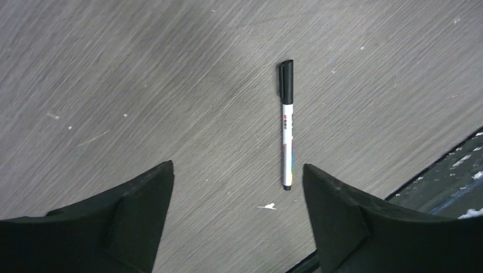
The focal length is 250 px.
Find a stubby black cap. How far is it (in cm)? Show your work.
Pixel: (286, 66)
Edges: (285, 61), (285, 104)
Size in pixels = 104 − 61 = 43 px
Real size ≈ 4.1 cm
Distance from the camera = focal length × real size / size in pixels = 250 × 4.1 / 43 = 23.8 cm
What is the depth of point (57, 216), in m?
0.065
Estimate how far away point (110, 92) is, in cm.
23.1
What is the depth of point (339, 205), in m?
0.093
